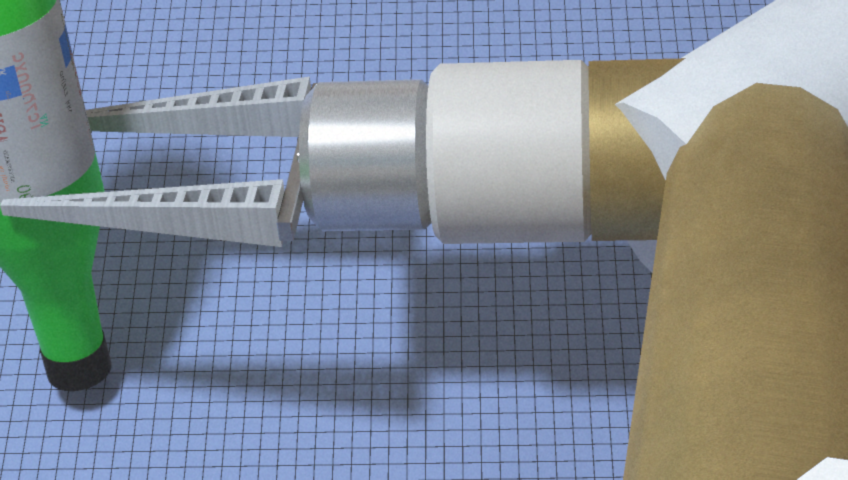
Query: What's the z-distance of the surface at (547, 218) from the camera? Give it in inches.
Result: 25.4
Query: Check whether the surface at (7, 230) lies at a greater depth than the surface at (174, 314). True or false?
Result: false
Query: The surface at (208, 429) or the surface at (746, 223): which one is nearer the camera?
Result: surface at (746, 223)
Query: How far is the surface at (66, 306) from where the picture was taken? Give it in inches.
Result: 28.4
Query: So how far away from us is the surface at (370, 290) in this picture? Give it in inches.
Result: 31.4
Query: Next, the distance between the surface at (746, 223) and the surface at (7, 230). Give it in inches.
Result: 12.9
